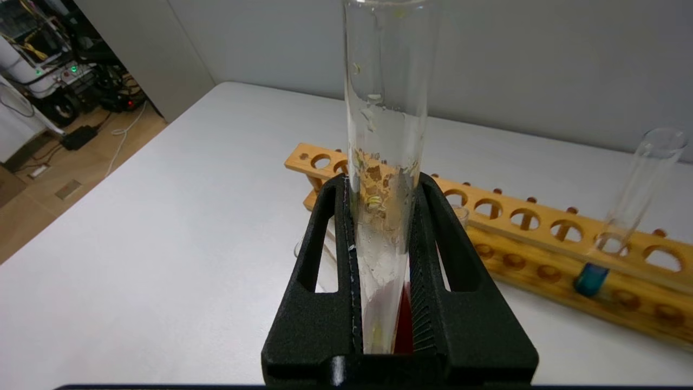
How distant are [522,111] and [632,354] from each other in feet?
0.941

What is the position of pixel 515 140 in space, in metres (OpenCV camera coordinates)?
(0.217, -0.077, 0.458)

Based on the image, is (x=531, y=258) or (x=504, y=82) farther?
(x=504, y=82)

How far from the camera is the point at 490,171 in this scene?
17.08 inches

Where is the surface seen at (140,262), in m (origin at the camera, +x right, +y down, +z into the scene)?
(-0.273, 0.083, 0.459)

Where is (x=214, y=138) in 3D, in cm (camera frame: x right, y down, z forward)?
(-23.5, -10.6, 61.3)

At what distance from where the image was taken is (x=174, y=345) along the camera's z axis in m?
0.370

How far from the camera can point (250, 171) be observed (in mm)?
534

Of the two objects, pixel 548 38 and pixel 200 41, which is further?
pixel 200 41

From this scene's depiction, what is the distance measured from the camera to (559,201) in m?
0.386

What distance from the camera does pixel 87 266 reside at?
0.473 meters

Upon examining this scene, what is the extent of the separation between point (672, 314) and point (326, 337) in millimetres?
342

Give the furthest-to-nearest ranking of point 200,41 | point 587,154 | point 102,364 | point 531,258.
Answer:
point 200,41
point 587,154
point 102,364
point 531,258

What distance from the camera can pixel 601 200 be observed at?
0.377 m

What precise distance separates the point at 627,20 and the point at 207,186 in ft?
1.754

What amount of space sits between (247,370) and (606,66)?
0.467 metres

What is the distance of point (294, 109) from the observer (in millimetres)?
617

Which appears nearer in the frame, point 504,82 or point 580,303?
point 580,303

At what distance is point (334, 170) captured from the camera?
0.372m

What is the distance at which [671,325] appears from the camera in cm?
27.9

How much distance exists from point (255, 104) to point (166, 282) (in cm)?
36.3

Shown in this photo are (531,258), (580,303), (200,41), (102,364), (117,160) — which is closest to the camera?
(580,303)

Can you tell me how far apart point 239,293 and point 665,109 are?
490 millimetres
